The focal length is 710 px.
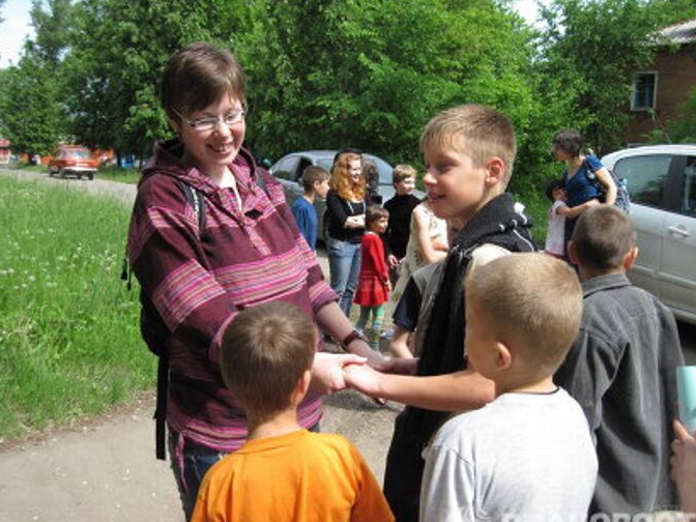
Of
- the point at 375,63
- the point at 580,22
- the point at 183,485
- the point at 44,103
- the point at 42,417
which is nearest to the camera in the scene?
the point at 183,485

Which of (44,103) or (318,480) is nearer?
(318,480)

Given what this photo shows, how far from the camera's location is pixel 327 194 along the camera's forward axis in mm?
7250

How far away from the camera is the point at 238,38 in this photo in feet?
116

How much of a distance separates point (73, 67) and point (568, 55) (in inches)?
1332

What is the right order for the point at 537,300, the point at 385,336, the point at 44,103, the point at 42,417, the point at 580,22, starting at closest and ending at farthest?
the point at 537,300, the point at 42,417, the point at 385,336, the point at 580,22, the point at 44,103

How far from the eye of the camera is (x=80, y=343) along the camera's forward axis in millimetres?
5568

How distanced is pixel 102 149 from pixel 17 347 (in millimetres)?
46949

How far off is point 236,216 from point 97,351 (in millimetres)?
3848

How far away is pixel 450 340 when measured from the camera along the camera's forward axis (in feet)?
6.62

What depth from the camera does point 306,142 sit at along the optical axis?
2632 cm

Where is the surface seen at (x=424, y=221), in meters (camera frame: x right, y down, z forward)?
(0.55, -0.29, 5.17)

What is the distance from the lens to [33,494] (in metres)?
3.76

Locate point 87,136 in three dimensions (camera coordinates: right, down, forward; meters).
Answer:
(-17.90, -8.57, 48.60)

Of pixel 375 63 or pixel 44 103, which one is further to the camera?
pixel 44 103

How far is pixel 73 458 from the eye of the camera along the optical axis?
419 cm

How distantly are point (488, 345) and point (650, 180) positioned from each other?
257 inches

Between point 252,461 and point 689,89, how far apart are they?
36636 mm

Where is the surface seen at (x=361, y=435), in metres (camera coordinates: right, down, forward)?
(0.09, 1.16, 4.70)

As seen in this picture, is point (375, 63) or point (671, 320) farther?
point (375, 63)

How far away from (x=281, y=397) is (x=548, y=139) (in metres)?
19.8

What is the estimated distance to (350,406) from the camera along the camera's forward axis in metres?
5.21

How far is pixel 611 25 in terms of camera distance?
31.2 m
